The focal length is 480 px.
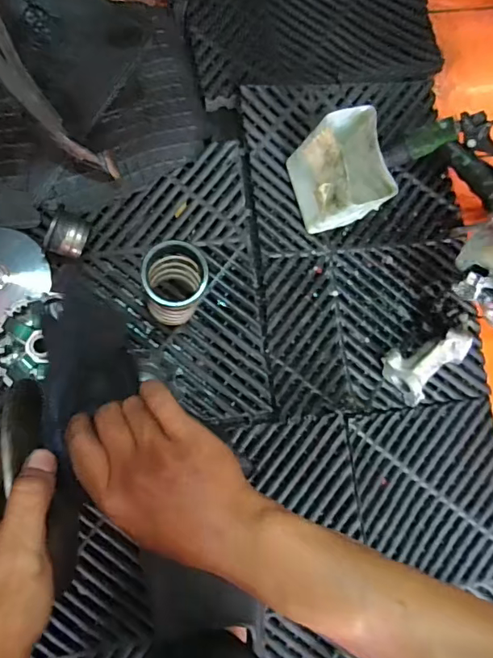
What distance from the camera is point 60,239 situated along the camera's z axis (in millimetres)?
481

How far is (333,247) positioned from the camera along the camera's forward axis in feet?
1.925

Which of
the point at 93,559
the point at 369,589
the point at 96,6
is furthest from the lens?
the point at 96,6

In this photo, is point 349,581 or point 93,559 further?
point 93,559

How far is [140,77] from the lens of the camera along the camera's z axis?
0.552m

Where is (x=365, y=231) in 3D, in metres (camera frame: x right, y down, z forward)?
(0.144, -0.120, 0.598)

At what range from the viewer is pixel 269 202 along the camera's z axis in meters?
0.575

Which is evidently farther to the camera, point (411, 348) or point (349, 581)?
point (411, 348)

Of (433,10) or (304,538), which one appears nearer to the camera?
(304,538)

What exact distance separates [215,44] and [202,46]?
16 mm

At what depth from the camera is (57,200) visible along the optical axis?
527 mm

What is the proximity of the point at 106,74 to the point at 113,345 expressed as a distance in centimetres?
31.9

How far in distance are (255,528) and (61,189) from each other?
421 mm

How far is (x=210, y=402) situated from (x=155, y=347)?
8.8 cm

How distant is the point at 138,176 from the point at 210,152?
0.090m

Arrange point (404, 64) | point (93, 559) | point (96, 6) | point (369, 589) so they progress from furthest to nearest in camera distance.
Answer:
1. point (404, 64)
2. point (96, 6)
3. point (93, 559)
4. point (369, 589)

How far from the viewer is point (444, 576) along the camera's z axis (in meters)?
0.573

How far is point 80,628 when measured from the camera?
49.4 centimetres

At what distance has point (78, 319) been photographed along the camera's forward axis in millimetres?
527

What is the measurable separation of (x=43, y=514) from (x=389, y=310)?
0.461m

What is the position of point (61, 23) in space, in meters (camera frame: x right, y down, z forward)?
(-0.219, -0.362, 0.543)

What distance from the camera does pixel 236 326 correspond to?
21.90 inches

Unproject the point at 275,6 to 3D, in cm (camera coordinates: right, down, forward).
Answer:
(3.6, -40.4, 59.6)
